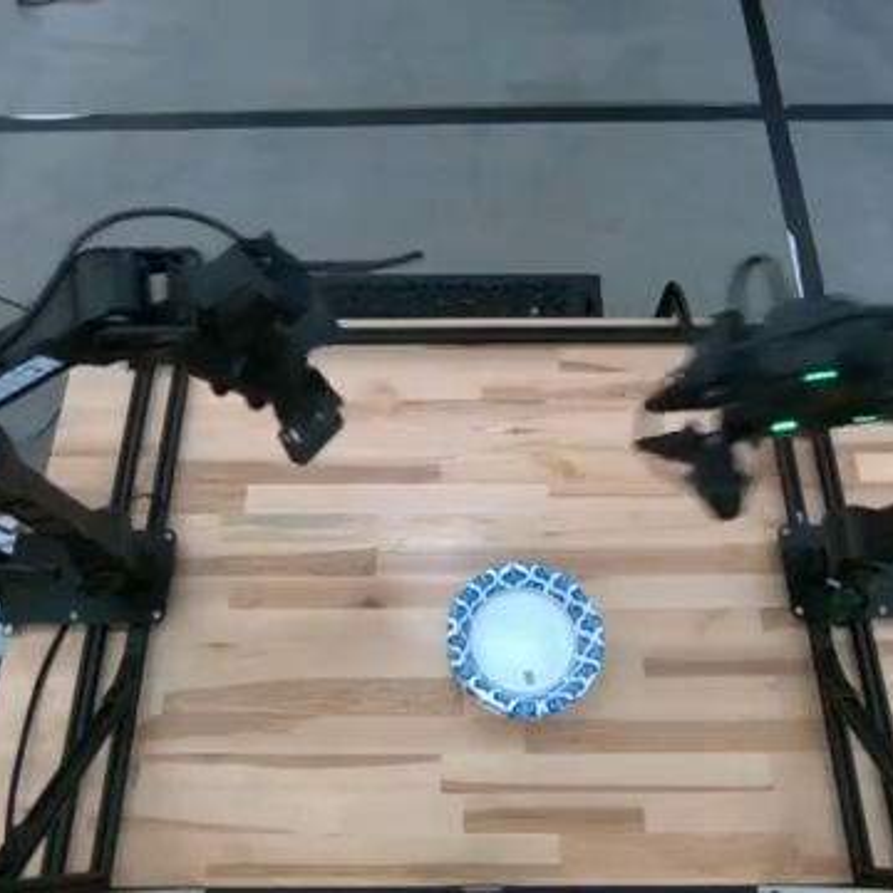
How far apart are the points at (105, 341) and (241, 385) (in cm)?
12.8
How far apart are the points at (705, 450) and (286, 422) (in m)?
0.34
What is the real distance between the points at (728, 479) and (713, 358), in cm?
9.6
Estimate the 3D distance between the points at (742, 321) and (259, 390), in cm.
42.3
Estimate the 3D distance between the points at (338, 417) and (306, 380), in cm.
5.6
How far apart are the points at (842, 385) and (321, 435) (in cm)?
39.5
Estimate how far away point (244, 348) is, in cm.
63.7
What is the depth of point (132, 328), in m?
0.54
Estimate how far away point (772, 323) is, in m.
0.56
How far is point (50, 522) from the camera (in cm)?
80.1
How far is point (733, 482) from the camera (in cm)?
62.6
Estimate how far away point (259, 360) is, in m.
0.65
